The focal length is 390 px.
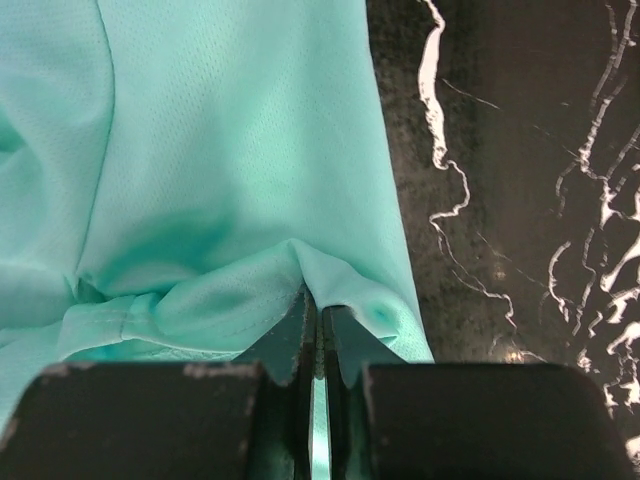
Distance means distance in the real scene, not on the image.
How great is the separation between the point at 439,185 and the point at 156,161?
0.338ft

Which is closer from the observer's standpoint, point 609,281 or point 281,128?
point 281,128

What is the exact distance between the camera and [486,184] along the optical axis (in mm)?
153

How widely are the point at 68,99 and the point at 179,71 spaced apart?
0.036 metres

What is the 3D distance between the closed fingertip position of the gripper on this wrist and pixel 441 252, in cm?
5.5

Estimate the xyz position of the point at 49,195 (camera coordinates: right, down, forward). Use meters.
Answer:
(-0.091, -0.016, 0.128)

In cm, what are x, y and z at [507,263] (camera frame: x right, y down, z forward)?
(7.9, 0.8, 16.7)

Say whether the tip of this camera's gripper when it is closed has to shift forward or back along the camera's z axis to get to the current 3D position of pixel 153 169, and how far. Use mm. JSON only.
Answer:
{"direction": "back", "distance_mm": 20}

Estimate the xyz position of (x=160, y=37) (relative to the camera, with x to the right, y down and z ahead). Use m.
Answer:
(-0.049, -0.062, 0.116)

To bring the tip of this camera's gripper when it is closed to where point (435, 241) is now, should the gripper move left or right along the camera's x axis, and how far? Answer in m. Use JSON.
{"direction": "right", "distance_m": 0.048}

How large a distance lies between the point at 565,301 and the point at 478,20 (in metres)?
0.125

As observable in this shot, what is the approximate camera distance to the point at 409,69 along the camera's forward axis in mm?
136

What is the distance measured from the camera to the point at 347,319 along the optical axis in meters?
0.106

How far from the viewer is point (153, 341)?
0.474ft

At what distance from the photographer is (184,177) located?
0.132 metres

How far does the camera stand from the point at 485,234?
6.35 inches

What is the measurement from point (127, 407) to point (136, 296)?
0.130 metres

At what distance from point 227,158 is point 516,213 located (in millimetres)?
115

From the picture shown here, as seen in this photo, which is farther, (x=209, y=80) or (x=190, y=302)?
(x=190, y=302)

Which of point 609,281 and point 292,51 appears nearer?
point 292,51

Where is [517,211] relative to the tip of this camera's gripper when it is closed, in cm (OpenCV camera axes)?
(8.0, -3.3, 0.9)

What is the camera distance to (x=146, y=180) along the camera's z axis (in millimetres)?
130

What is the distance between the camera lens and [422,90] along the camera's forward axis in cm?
13.9

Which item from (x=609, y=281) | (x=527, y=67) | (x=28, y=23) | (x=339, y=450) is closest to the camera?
(x=339, y=450)

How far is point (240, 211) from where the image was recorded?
14.0 centimetres

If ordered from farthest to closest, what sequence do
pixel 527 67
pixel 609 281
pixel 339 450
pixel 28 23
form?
pixel 609 281
pixel 527 67
pixel 28 23
pixel 339 450

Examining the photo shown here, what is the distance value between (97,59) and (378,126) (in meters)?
0.091
